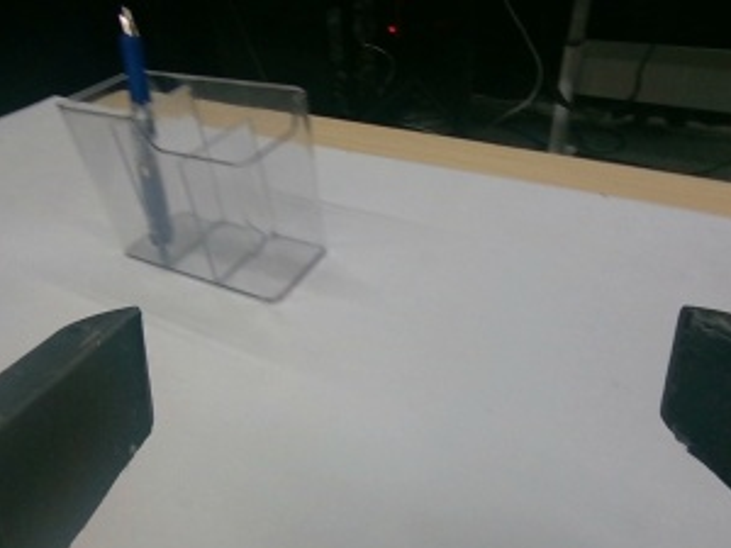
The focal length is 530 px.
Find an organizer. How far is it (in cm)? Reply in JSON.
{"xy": [203, 174], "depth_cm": 25.6}
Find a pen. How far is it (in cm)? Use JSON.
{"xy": [152, 193], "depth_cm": 28.6}
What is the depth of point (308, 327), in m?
0.281
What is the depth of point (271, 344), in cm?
27.4
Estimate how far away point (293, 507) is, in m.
0.205
